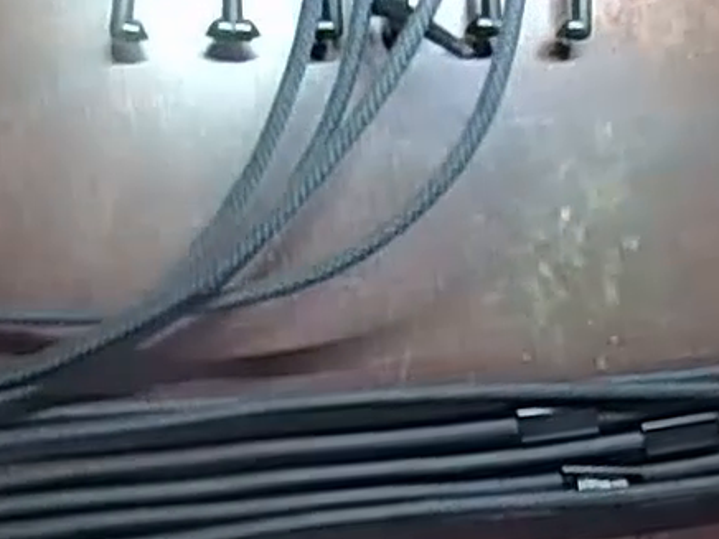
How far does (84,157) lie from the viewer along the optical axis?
260mm

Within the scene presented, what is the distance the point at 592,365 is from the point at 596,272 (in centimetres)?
2.2

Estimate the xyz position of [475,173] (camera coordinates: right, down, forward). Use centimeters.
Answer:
(2.8, -2.3, 27.2)

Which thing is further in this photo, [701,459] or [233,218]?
[701,459]

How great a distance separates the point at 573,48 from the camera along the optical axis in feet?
0.908

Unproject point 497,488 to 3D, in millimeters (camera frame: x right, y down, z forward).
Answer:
(32, 51, 270)

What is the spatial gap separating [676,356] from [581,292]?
2.8 cm

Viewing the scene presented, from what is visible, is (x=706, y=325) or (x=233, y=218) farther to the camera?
(x=706, y=325)

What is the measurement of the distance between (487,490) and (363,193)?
2.95 inches

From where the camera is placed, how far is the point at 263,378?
26.5 cm

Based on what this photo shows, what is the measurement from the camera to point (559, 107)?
10.83 inches

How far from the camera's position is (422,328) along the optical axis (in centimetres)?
27.1

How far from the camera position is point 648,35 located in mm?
279

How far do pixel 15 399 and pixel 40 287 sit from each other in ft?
0.086

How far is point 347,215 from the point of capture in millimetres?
266

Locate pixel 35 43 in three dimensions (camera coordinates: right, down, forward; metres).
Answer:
(-0.075, -0.052, 0.257)

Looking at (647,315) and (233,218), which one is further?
(647,315)

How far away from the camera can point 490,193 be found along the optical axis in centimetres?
27.2

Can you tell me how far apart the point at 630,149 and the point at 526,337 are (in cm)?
5.2

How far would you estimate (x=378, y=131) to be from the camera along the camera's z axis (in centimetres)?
27.2

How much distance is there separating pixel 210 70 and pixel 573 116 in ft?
0.290
